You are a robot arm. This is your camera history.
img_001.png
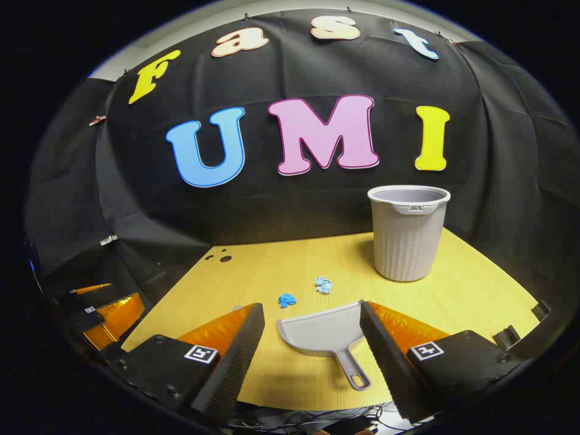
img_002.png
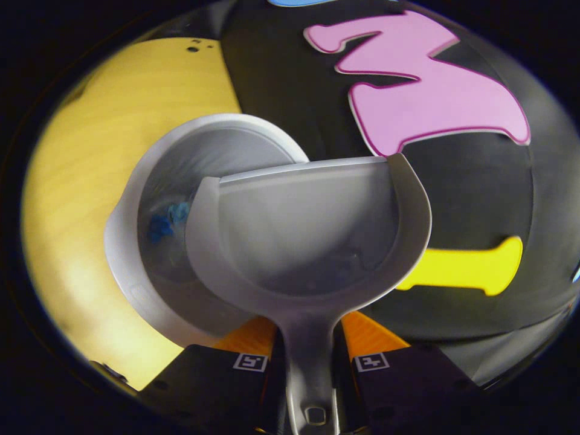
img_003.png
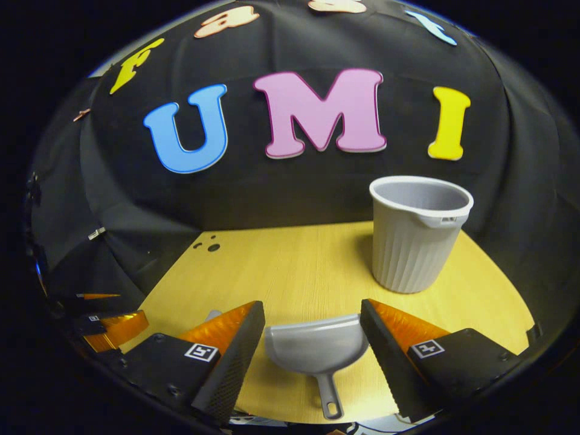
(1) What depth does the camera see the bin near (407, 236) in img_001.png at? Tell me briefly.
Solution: Estimated at 37.0 cm.
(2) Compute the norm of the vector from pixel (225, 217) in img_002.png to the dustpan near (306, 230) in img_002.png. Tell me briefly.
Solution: Best guess: 7.9 cm.
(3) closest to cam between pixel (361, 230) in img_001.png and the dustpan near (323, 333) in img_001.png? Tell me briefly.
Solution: Going with the dustpan near (323, 333) in img_001.png.
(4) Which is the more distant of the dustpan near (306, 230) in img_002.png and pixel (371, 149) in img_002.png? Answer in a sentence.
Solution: Pixel (371, 149) in img_002.png, it's more distant.
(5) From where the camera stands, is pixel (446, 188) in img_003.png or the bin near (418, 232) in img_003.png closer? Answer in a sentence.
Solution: That's the bin near (418, 232) in img_003.png.
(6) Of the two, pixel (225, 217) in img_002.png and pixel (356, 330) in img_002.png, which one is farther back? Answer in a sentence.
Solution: Pixel (225, 217) in img_002.png is deeper.
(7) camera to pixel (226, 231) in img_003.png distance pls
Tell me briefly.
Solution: 85.9 cm, roughly.
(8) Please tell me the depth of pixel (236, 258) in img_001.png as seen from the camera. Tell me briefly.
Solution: 75.0 cm or so.
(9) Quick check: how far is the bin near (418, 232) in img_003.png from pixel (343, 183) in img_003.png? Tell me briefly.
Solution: Best guess: 35.7 cm.
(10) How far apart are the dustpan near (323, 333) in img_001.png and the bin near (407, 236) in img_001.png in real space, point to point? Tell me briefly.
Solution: Best guess: 30.3 cm.
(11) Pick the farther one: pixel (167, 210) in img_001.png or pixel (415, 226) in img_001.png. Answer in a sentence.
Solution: Pixel (167, 210) in img_001.png is farther.
